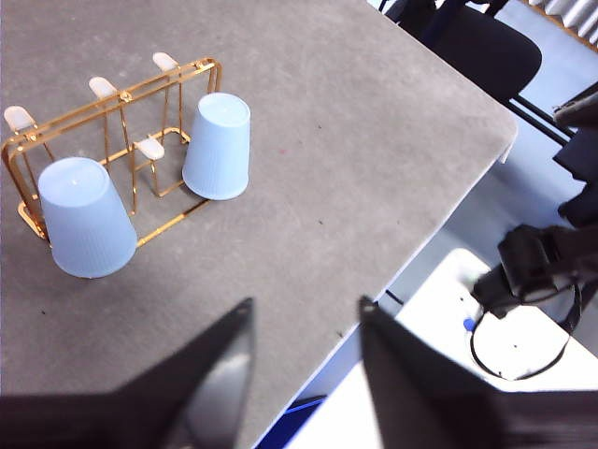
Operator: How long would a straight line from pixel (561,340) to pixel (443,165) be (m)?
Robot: That's roughly 0.323 m.
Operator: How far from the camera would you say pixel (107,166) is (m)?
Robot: It's roughly 0.535 m from the lens.
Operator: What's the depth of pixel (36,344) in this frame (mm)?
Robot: Depth: 435 mm.
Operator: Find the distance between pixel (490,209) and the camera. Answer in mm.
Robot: Somewhere near 1863 mm.
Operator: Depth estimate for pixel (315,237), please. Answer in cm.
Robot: Its depth is about 59.0 cm.
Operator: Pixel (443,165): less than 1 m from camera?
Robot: Yes
